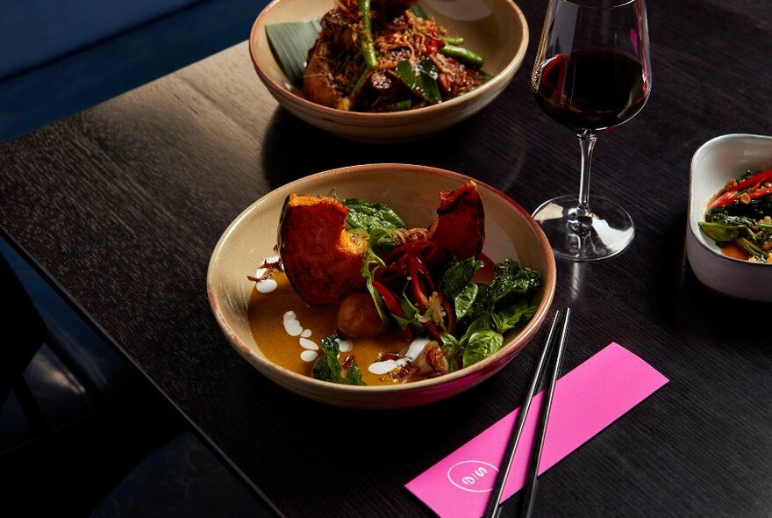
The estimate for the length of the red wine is 0.077 m.
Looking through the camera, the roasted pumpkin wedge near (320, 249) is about 0.905 m away.
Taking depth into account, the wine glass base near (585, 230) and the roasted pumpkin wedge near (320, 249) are 0.220 m apart.
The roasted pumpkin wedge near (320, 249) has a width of 0.057 m.
